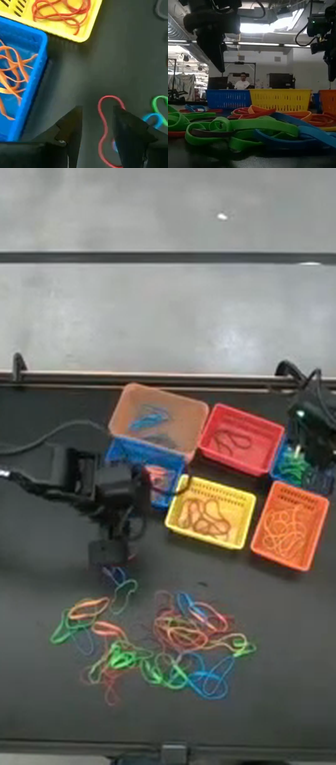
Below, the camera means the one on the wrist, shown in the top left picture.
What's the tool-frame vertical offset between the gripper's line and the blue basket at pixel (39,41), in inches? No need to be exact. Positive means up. 2
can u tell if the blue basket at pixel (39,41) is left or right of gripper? left
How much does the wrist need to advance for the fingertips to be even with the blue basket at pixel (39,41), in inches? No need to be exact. 3
